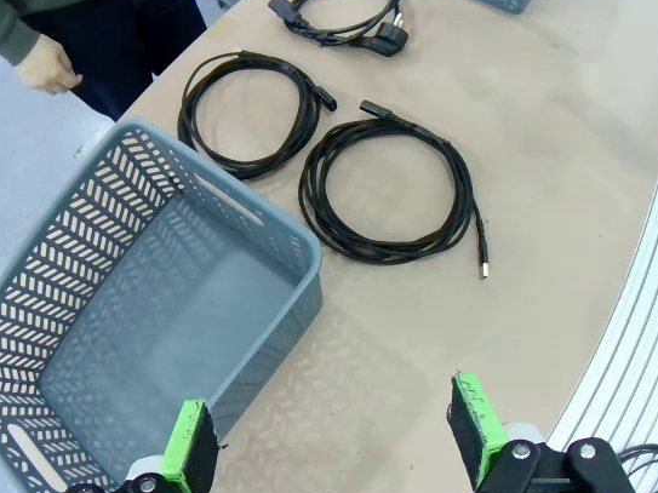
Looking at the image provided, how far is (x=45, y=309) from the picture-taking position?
14.45 inches

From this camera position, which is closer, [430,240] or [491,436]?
[491,436]

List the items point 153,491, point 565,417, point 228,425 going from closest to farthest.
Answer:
point 153,491 → point 228,425 → point 565,417

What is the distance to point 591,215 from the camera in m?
0.408

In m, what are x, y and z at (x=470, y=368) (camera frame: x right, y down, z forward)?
(0.129, 0.110, 0.373)

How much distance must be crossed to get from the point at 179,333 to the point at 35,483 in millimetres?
202

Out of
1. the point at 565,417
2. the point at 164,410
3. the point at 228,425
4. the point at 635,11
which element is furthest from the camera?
the point at 635,11

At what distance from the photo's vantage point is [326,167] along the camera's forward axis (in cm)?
44.0

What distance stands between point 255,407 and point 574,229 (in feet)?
1.190

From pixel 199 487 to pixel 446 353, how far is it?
1.023 feet

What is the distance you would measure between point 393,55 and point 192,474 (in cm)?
49.5

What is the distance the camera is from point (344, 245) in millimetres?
410

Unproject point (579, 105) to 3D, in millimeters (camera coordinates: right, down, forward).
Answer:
(302, -172, 451)

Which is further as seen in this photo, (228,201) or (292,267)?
(292,267)

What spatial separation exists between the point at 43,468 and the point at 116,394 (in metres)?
0.115

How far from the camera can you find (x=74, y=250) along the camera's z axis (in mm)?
366

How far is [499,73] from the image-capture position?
472mm

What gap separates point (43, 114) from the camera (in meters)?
1.588

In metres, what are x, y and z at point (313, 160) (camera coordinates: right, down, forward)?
(-0.016, -0.088, 0.440)

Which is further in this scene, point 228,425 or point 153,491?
point 228,425

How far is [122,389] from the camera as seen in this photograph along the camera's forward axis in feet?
1.277

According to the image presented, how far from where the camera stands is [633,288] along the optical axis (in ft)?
1.685

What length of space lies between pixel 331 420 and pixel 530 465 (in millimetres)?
308
